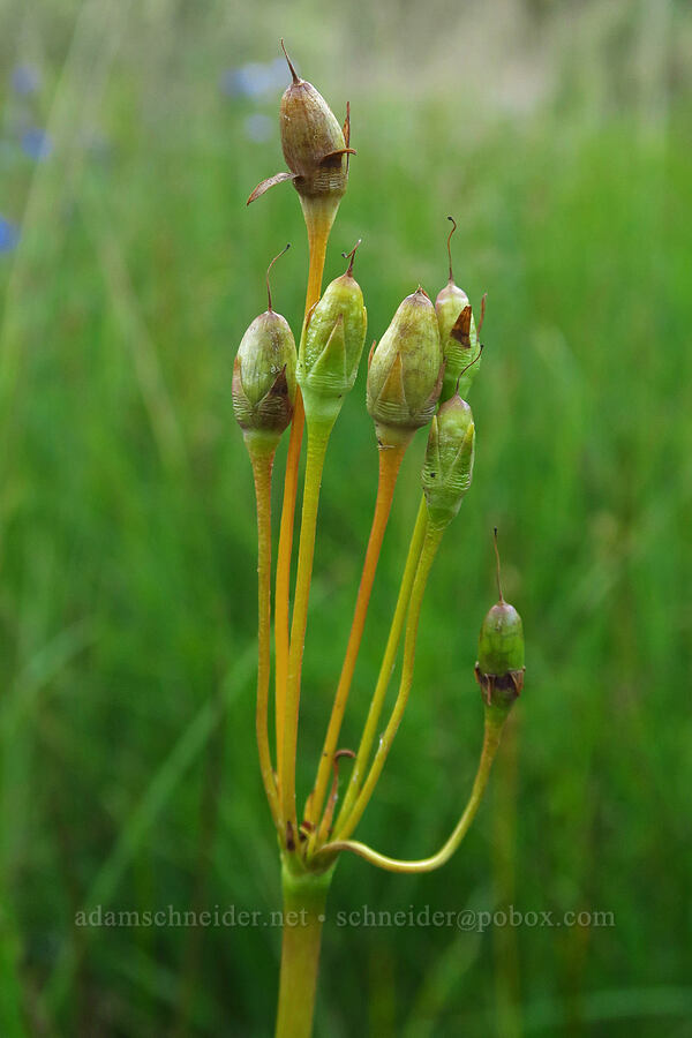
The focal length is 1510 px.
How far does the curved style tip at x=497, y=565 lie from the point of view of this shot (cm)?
The depth is 12.2 cm.
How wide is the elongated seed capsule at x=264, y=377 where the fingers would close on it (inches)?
Close to 0.2 in.
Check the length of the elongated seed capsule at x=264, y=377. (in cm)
Roughly 1.6 cm at its longest.
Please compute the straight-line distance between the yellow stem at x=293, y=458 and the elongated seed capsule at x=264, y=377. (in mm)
Somewhere around 7 mm.
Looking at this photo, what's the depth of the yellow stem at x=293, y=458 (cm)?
The depth is 11.5 cm.
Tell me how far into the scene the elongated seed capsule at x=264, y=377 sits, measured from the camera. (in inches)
Somewhere near 4.5 in.
